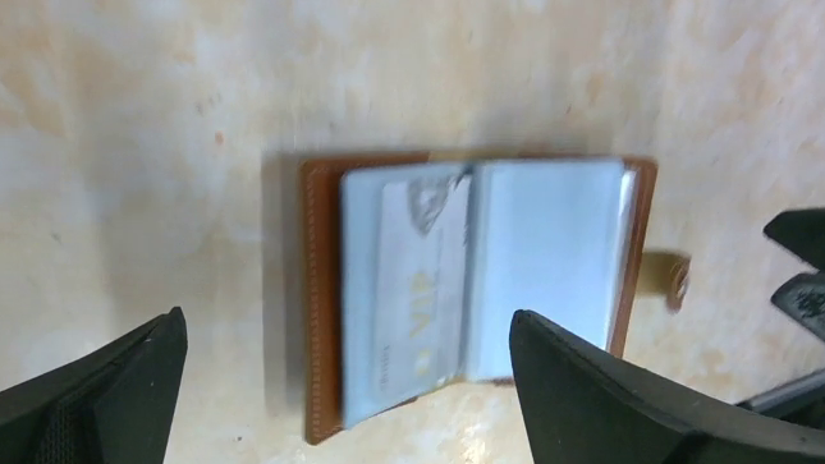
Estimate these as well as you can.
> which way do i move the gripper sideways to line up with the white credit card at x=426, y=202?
right
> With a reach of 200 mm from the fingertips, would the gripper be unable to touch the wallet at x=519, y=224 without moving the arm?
no
